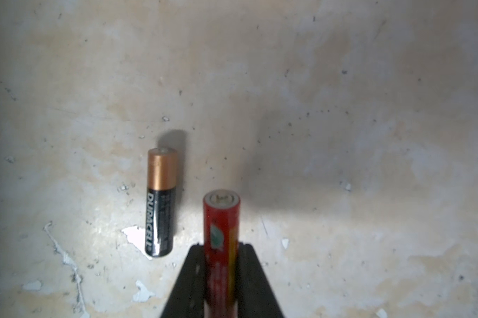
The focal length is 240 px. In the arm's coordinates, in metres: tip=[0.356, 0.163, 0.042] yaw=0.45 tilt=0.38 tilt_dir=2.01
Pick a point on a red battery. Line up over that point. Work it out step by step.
Red battery: pixel (221, 200)
Going straight down, the gripper lands at: (221, 261)
Offset right in the picture: about -0.001 m
Offset up in the picture: about 0.028 m
Picture right, in the arm's axes = (cos(yaw), sin(yaw)) = (cos(0.45), sin(0.45)) = (0.900, 0.435)
Picture up, in the arm's axes = (-sin(yaw), cos(yaw)) = (-0.435, 0.900)
Move = offset right * picture right + offset up * picture up = -0.001 * (0.900, 0.435) + 0.028 * (-0.435, 0.900) = (-0.013, 0.025) m
Goal = tip + move = (0.356, 0.163) + (-0.013, 0.025) = (0.343, 0.188) m
Distance to move = sqrt((-0.013)^2 + 0.025^2) = 0.028 m
Already lined up (within 0.02 m)? 0.028 >= 0.02, so no
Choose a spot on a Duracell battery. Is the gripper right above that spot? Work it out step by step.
Duracell battery: pixel (163, 156)
Going straight down, the gripper lands at: (221, 261)
Offset right in the picture: about -0.026 m
Offset up in the picture: about 0.037 m
Picture right, in the arm's axes = (cos(yaw), sin(yaw)) = (cos(0.45), sin(0.45)) = (0.900, 0.435)
Picture up, in the arm's axes = (-sin(yaw), cos(yaw)) = (-0.435, 0.900)
Move = offset right * picture right + offset up * picture up = -0.026 * (0.900, 0.435) + 0.037 * (-0.435, 0.900) = (-0.039, 0.022) m
Goal = tip + move = (0.356, 0.163) + (-0.039, 0.022) = (0.317, 0.185) m
Distance to move = sqrt((-0.039)^2 + 0.022^2) = 0.045 m
Lined up (within 0.02 m)? 0.045 >= 0.02, so no
